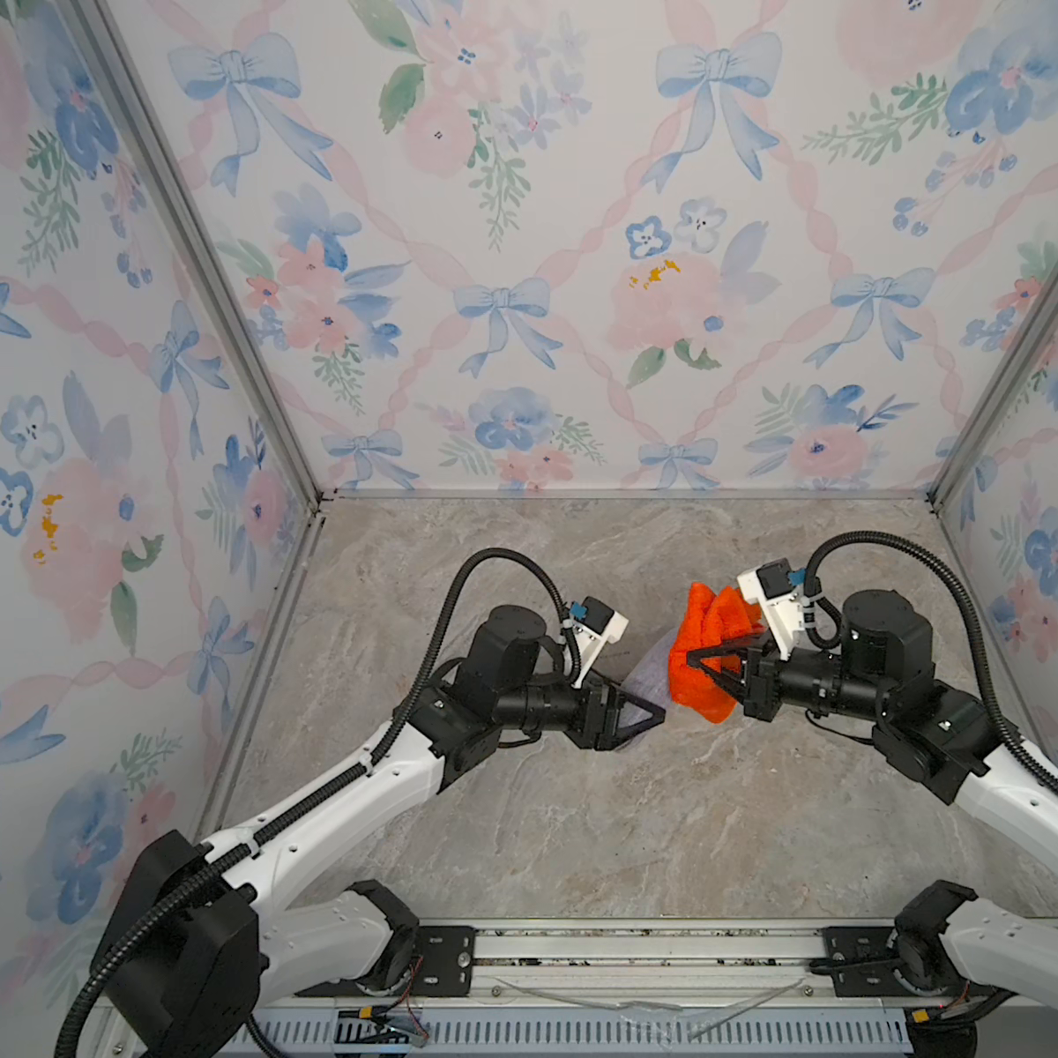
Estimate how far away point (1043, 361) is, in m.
1.005
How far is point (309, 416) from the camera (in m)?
1.132
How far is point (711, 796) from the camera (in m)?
0.884
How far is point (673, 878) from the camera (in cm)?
81.9
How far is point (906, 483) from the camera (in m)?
1.272
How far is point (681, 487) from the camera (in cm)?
126.7
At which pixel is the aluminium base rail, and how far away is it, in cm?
(568, 987), 74.7 cm
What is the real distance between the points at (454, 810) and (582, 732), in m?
0.316
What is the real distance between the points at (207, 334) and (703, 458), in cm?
81.9
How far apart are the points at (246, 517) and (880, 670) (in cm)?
95.9
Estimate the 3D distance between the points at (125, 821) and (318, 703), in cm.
26.2
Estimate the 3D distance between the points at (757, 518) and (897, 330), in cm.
37.4
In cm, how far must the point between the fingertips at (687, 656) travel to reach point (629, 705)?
10.5
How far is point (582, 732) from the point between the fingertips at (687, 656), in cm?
13.8
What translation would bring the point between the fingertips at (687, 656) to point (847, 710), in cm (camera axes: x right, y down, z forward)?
13.5, 3.7, -8.9
